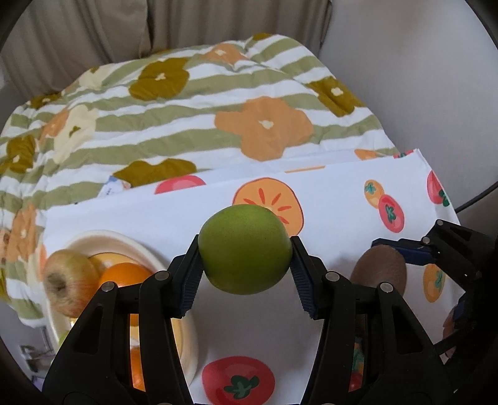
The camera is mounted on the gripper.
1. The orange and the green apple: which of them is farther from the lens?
the orange
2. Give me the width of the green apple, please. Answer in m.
0.048 meters
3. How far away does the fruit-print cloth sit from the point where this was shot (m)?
0.233 meters
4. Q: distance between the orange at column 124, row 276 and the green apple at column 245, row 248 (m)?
0.116 meters
